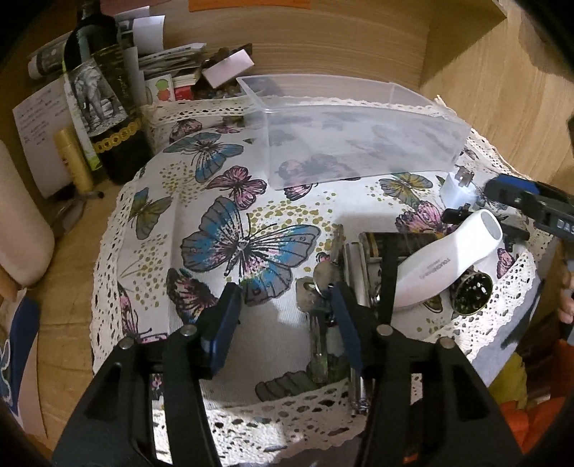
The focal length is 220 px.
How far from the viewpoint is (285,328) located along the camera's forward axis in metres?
0.113

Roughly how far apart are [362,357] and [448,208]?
182 millimetres

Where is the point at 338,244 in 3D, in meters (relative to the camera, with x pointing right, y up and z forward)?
(0.035, -0.009, 0.151)

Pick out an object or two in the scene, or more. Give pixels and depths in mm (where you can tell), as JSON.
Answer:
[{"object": "wine bottle", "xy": [104, 97]}, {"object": "clear plastic box", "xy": [355, 133]}, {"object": "butterfly cloth", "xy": [215, 223], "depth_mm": 159}, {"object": "cream mug", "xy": [22, 223]}, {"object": "white plug adapter", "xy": [457, 190], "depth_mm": 166}]

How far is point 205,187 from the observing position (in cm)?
18.6

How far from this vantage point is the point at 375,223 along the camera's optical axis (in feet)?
0.543

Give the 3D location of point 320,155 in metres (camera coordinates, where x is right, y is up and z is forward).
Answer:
(0.027, 0.062, 0.170)

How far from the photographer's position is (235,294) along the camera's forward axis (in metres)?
0.102

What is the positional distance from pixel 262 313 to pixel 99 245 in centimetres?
16.1

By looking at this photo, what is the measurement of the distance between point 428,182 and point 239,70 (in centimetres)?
29.5

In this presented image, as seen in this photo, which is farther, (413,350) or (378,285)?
(378,285)

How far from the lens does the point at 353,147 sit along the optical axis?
17.2 cm

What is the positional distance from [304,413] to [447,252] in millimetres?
127

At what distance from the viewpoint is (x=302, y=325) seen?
114 millimetres

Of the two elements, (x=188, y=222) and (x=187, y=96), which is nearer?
(x=188, y=222)

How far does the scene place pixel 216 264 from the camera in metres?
0.137

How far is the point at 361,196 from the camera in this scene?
0.185 metres

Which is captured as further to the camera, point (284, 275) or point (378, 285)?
point (284, 275)
